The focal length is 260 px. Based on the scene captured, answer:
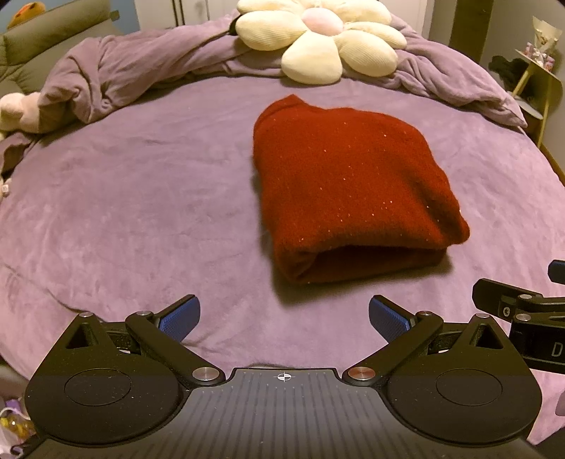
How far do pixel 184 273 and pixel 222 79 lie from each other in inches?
23.39

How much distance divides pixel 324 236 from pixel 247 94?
1.661ft

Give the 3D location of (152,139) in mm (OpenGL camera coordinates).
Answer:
(-269, 190, -472)

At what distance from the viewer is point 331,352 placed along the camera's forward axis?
22.9 cm

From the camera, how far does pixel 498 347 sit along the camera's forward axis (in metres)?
0.061

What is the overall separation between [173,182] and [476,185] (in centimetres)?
50.5

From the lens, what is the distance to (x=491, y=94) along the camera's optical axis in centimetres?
46.0

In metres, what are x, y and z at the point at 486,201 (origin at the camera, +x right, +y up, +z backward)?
(0.333, 0.051, -0.340)

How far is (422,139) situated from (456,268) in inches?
6.60

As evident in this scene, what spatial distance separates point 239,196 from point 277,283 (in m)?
0.145

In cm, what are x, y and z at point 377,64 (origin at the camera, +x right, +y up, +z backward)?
(24.1, 43.4, -55.4)

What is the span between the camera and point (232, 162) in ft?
1.342

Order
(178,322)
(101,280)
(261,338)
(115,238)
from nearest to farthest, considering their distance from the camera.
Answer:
(178,322) → (261,338) → (101,280) → (115,238)

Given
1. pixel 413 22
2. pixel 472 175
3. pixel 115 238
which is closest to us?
pixel 115 238

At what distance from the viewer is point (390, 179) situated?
252 millimetres

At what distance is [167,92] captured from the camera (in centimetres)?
63.2

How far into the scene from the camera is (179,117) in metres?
0.525

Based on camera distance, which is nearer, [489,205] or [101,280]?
[101,280]

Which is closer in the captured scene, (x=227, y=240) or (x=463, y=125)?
(x=227, y=240)

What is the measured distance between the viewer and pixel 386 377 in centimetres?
6.1

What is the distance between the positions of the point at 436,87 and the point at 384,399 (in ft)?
2.432

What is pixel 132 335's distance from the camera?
79 millimetres
